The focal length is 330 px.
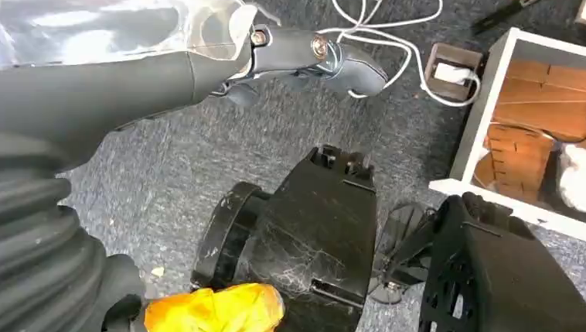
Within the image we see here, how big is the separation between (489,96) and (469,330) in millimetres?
488

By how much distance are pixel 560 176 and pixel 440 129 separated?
0.749 feet

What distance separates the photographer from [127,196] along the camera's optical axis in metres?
0.816

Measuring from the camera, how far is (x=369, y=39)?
0.727m

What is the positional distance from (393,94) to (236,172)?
1.299 feet

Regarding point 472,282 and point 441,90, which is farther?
point 441,90

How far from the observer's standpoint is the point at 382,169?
72.4 centimetres

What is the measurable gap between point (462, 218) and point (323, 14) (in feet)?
1.914

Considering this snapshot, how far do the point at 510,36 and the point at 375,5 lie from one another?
0.280 meters

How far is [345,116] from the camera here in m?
0.740

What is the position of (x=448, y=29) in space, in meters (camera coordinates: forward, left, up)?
(0.699, -0.332, 0.294)

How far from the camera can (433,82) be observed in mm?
700

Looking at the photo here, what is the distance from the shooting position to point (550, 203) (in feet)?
1.993

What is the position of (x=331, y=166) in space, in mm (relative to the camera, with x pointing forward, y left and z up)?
(361, -42, -1)

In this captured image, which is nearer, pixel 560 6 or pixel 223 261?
pixel 223 261

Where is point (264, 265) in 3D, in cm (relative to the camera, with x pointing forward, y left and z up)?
(23.3, 2.0, -7.0)

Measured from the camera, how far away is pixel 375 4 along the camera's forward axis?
2.373 feet

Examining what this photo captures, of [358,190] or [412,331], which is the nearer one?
[358,190]

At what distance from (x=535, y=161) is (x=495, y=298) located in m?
0.518

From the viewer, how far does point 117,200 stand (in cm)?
81.9

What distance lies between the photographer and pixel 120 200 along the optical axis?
81.8cm
